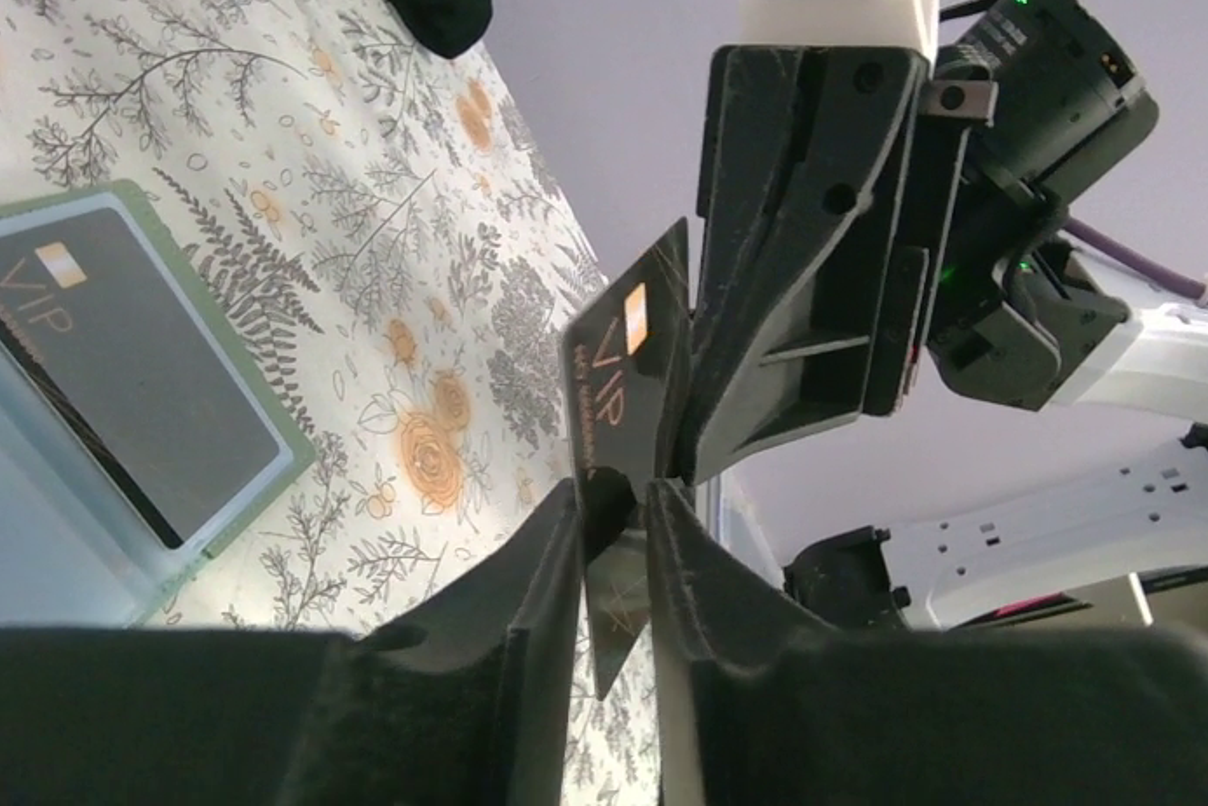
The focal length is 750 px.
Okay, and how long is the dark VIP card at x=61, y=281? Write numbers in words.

Three inches

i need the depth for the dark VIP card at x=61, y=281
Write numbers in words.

Seven inches

